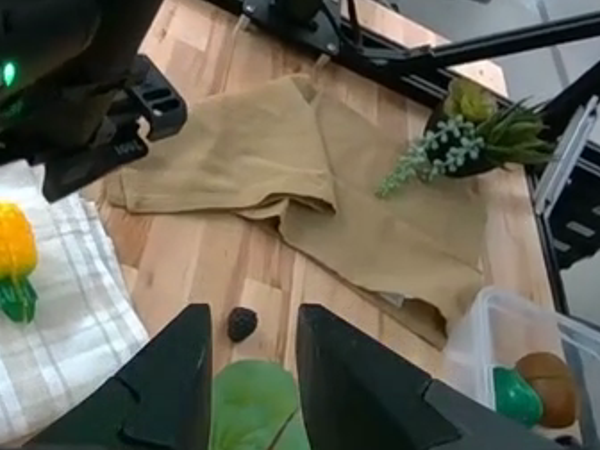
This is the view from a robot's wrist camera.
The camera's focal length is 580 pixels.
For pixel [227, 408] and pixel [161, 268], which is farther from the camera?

pixel [161, 268]

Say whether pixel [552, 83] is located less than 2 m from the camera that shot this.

no

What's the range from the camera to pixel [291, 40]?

0.699 m

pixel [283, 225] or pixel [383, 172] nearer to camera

pixel [283, 225]

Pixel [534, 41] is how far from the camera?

0.712 m

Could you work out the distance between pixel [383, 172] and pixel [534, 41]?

0.239 m

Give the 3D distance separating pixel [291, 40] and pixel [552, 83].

2.936 m

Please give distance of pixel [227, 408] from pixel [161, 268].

0.220 m

